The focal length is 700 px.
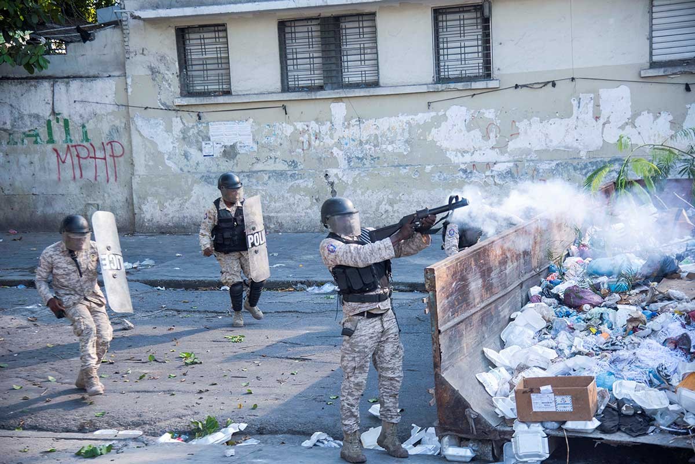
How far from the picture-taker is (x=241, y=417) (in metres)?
5.46

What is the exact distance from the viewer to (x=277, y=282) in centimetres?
969

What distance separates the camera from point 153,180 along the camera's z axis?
1355cm

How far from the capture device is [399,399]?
561 centimetres

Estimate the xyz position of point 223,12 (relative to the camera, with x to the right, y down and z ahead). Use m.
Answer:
(-2.20, -3.90, 12.51)

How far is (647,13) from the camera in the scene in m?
11.4

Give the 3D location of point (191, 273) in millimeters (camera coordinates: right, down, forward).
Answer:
(-2298, 612, 10398)

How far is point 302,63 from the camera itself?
514 inches

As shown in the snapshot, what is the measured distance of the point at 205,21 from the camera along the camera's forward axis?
13.1 meters

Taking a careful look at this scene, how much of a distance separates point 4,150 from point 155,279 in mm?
6255

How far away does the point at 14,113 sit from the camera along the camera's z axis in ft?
46.1

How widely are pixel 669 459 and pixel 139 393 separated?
4154 millimetres

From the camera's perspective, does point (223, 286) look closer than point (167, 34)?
Yes

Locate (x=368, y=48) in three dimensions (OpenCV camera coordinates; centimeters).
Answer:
(38, -332, 1273)

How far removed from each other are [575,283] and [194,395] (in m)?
3.68

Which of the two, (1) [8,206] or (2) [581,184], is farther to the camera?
(1) [8,206]

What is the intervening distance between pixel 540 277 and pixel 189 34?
9.10m

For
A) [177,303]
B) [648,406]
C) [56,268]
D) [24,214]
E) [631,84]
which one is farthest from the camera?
[24,214]

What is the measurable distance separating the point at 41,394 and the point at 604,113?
9.55 m

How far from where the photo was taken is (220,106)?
1325 centimetres

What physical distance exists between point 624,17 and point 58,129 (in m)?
10.6

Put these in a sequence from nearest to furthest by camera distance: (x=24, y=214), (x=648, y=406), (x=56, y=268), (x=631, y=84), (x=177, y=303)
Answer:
(x=648, y=406) < (x=56, y=268) < (x=177, y=303) < (x=631, y=84) < (x=24, y=214)
